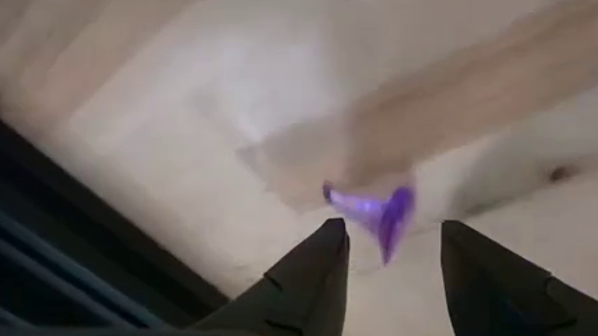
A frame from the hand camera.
1. Determine whether the tiny purple trinket @ <377, 212> is within 2 centimeters of the end-effector fingertips. (yes/no)
yes
